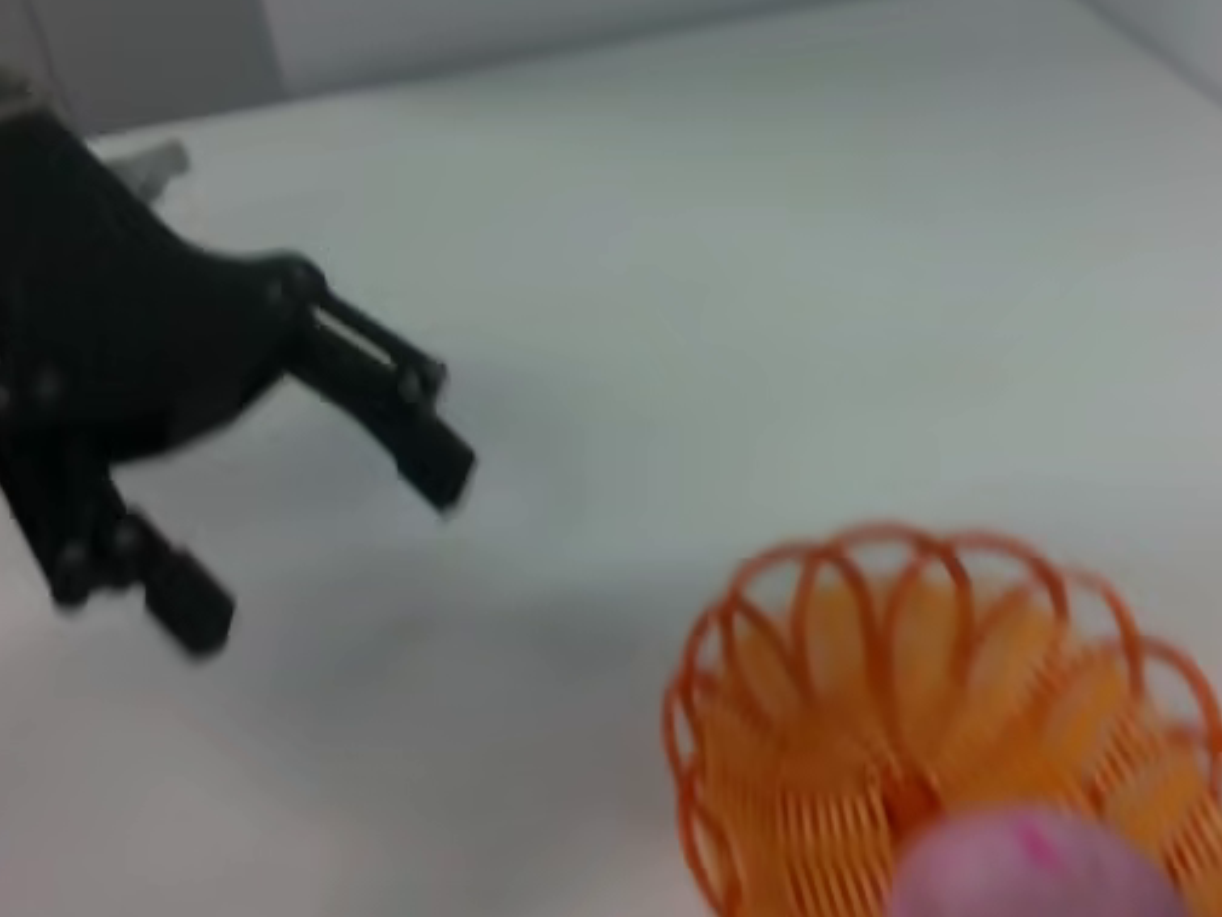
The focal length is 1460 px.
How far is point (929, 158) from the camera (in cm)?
63.9
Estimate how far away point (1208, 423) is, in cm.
48.3
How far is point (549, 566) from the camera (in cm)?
45.2
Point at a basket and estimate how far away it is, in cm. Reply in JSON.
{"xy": [823, 755], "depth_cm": 37.4}
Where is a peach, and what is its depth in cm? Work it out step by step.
Location: (1031, 876)
Opposite edges: (895, 875), (1165, 875)
Size in pixels = 1165 - 895 = 270 px
Actual size ≈ 5.2 cm
Depth = focal length · actual size / size in pixels = 1460 · 5.2 / 270 = 28.1 cm
